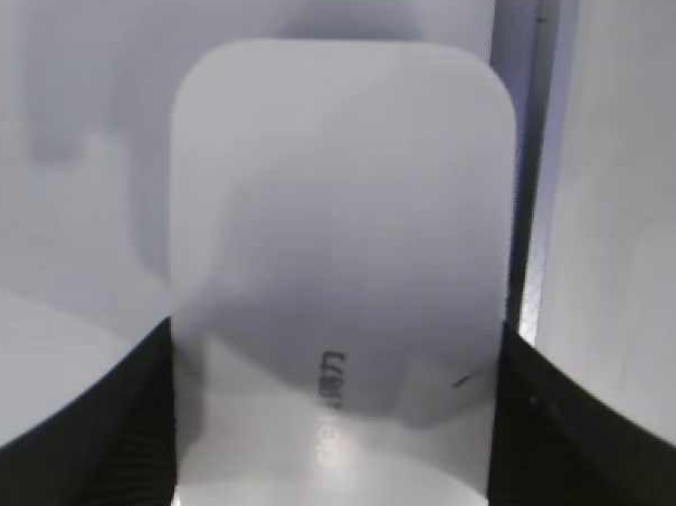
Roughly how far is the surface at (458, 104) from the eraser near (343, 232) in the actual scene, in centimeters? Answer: 3 centimeters
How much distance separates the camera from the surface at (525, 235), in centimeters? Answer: 15 centimeters
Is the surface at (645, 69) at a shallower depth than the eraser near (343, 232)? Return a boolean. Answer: false
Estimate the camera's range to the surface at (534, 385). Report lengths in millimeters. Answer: 89 millimeters
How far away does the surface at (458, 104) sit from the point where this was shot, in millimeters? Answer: 97 millimeters
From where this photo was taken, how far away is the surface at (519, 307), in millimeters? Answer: 152 millimeters
